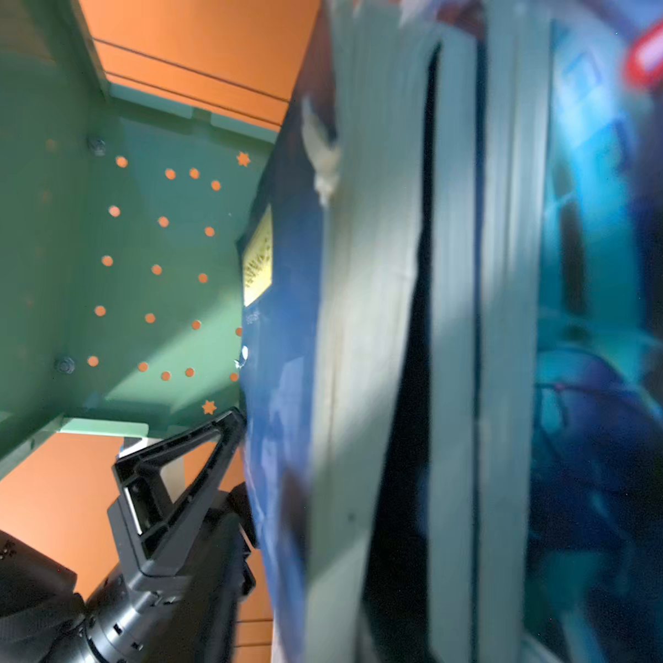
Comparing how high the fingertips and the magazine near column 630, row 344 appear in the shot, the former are lower.
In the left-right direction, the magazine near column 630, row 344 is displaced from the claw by 0.06 metres to the right.
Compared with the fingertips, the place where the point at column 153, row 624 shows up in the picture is lower.
